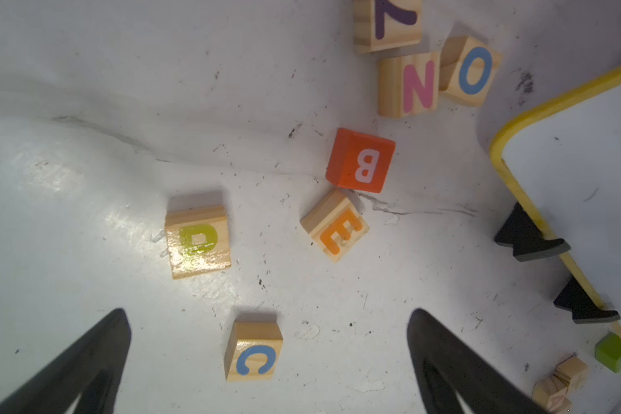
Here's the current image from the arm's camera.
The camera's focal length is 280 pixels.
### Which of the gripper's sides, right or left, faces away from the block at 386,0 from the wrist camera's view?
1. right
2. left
2

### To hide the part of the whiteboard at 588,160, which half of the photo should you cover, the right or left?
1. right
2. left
1

